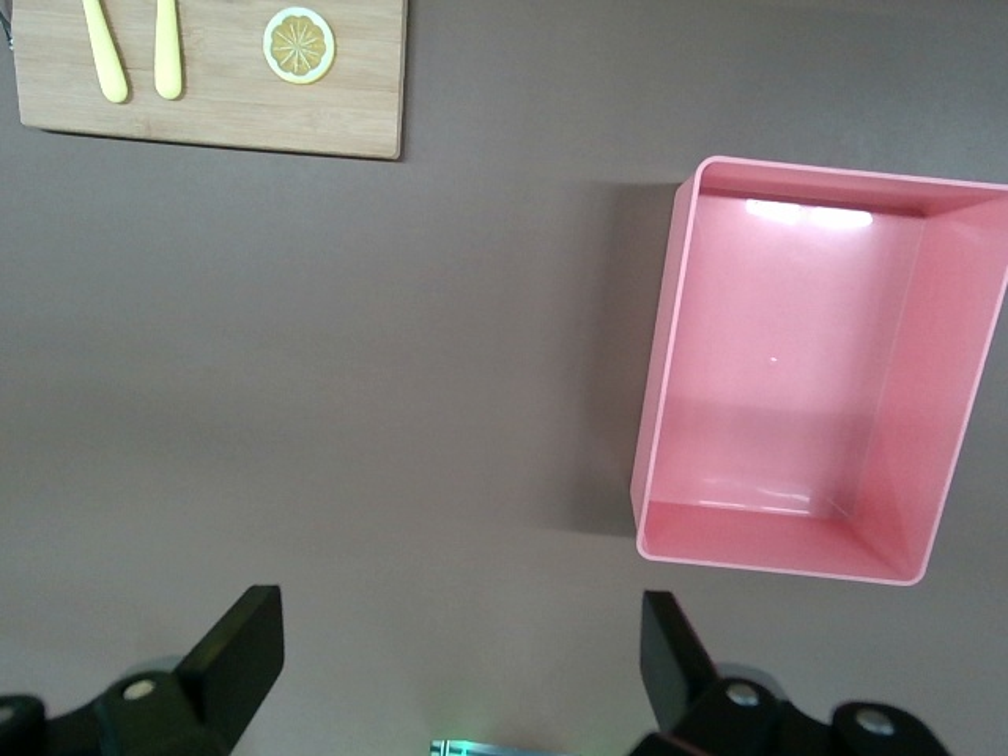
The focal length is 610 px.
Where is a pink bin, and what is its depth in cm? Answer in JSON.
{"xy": [830, 303], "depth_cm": 54.9}
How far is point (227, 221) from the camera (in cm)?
55.3
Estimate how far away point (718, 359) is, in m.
0.564
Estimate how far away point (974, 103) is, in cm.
50.8
